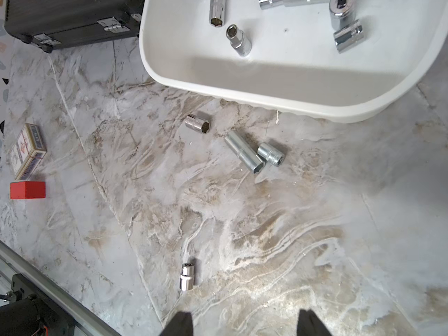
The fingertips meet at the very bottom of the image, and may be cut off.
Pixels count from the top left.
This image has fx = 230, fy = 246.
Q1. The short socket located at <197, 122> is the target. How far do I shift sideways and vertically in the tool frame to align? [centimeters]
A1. Left: 5.6 centimetres / up: 3.2 centimetres.

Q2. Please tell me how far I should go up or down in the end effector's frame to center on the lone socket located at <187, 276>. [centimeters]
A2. Down: 11.3 centimetres.

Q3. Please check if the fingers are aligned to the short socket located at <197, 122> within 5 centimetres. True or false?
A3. False.

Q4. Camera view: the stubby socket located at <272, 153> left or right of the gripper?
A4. Right.

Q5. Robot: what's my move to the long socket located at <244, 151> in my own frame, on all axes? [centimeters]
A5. Left: 0.3 centimetres / up: 1.4 centimetres / forward: 16.3 centimetres.

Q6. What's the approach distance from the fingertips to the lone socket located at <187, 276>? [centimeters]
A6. 13.4 centimetres.

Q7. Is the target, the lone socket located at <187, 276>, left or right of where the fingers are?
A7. Left.

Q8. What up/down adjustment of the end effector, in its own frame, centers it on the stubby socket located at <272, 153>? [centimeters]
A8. Up: 1.6 centimetres.

